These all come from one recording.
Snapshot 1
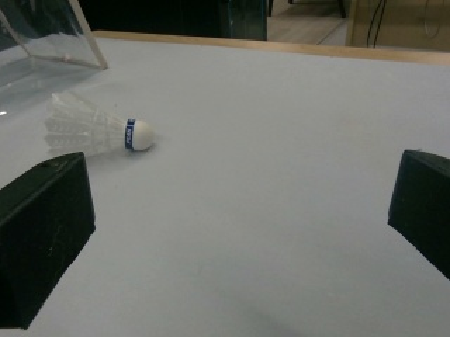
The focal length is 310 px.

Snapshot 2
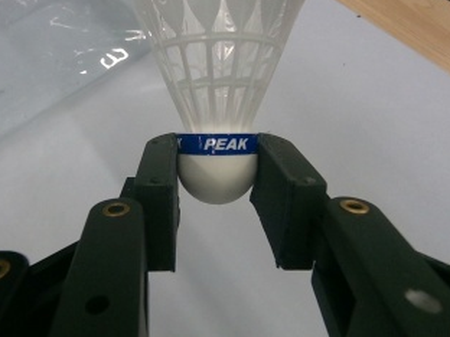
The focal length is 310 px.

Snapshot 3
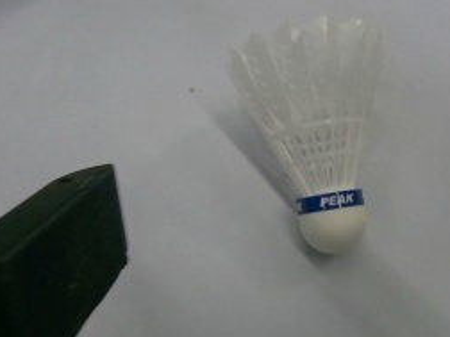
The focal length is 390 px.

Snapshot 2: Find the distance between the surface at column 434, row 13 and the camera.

31 cm.

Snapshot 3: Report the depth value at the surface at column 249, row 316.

15 cm or so.

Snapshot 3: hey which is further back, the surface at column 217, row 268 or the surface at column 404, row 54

The surface at column 404, row 54 is more distant.

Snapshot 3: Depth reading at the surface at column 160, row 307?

It's about 16 cm away.

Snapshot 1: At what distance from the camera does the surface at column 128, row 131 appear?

The depth is 25 cm.

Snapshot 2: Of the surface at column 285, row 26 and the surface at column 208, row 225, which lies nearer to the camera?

Looks like the surface at column 285, row 26.

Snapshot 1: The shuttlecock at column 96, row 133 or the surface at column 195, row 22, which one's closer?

Going with the shuttlecock at column 96, row 133.

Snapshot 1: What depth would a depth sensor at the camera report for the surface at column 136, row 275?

The camera is 17 cm from the surface at column 136, row 275.

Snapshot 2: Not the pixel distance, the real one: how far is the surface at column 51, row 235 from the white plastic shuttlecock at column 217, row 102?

I'd say 16 cm.

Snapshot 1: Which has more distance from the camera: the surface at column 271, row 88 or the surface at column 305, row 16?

The surface at column 305, row 16 is further.

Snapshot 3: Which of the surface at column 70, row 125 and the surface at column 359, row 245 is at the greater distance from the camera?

The surface at column 70, row 125 is more distant.

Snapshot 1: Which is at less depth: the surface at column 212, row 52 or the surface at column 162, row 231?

That's the surface at column 162, row 231.

